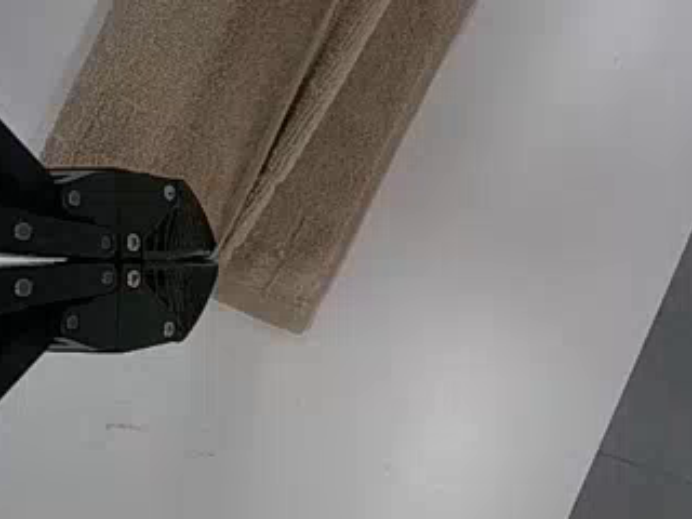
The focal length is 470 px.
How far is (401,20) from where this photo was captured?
27.4 cm

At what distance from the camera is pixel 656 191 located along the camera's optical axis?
32.8cm

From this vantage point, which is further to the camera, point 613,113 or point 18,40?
point 613,113

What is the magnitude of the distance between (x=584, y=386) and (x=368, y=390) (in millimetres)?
165

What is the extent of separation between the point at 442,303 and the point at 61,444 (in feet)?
0.76

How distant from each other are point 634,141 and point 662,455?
155.0cm

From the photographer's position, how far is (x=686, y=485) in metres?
1.48

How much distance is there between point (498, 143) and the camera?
298mm

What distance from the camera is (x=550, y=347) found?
324 millimetres

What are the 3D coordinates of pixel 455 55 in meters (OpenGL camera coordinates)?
(0.068, 0.126, -0.285)

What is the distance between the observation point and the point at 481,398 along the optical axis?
317 millimetres

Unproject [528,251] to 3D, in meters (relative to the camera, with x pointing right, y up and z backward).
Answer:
(0.124, 0.005, -0.312)

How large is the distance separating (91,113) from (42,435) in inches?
6.84

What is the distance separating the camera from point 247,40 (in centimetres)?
25.6

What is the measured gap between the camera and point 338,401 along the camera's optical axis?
0.967 ft

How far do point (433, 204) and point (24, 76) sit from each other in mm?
231

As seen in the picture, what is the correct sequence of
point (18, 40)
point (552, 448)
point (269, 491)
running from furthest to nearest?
point (552, 448)
point (269, 491)
point (18, 40)

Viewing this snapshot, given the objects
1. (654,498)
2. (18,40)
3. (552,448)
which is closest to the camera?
(18,40)

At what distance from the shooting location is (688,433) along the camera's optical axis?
1.45 meters

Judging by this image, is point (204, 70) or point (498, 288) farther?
point (498, 288)

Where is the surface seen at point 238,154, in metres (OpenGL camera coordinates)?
(-0.059, 0.058, -0.263)

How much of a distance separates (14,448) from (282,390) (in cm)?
14.2
